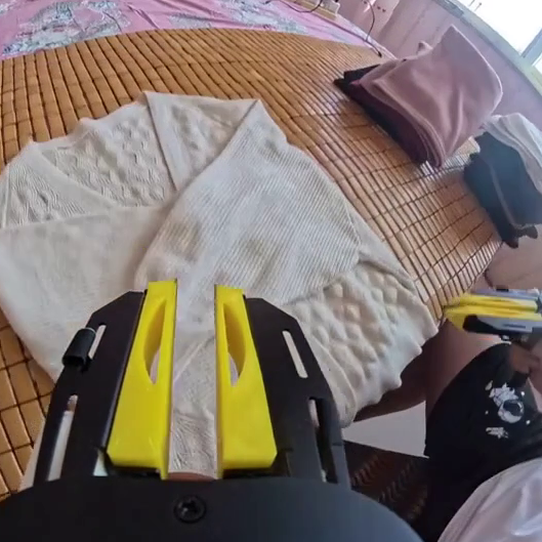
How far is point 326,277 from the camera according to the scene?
0.35m

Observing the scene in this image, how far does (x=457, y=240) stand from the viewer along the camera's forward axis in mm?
539

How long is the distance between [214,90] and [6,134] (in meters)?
0.35

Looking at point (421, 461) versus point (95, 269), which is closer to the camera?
point (95, 269)

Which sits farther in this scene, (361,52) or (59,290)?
(361,52)

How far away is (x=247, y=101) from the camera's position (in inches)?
17.59

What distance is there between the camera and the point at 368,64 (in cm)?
80.6

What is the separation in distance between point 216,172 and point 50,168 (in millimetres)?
211

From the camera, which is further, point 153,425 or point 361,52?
point 361,52

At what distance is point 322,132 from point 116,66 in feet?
1.29

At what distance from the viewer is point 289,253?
0.34m

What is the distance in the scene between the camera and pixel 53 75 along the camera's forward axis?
341 mm

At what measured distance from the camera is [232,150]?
0.38 meters

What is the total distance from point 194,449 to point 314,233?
28.1cm

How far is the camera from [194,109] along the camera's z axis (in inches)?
15.70

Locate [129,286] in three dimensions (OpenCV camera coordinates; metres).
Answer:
(-0.133, 0.014, 0.251)

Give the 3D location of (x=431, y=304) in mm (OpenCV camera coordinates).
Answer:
(257, 50, 428)

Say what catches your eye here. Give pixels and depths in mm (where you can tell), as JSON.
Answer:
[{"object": "knitted beige sweater", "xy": [198, 233], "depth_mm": 303}, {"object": "smooth pink floral sheet", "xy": [94, 0]}]
